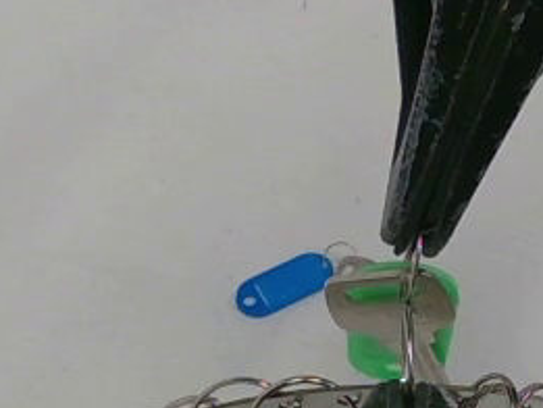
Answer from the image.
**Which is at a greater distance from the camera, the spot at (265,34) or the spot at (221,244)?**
The spot at (265,34)

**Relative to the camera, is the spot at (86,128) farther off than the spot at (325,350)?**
Yes

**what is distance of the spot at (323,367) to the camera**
36.3 cm

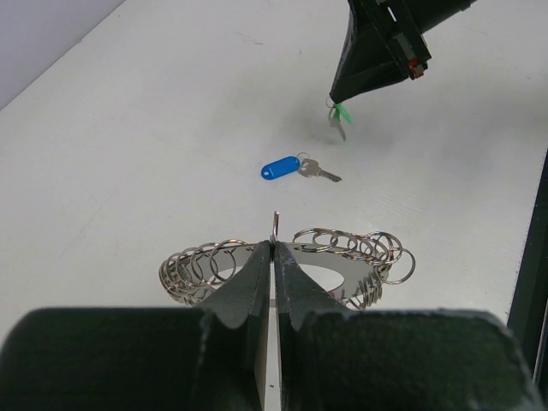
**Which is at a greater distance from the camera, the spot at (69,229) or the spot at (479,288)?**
The spot at (69,229)

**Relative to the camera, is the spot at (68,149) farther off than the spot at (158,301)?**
Yes

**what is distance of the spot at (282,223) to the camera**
37.6 cm

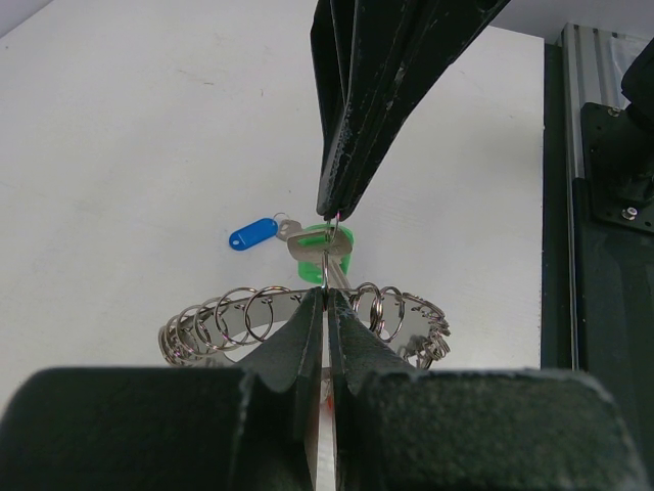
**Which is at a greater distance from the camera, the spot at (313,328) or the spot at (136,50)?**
The spot at (136,50)

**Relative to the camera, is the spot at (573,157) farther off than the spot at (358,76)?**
Yes

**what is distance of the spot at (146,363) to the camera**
31.2 cm

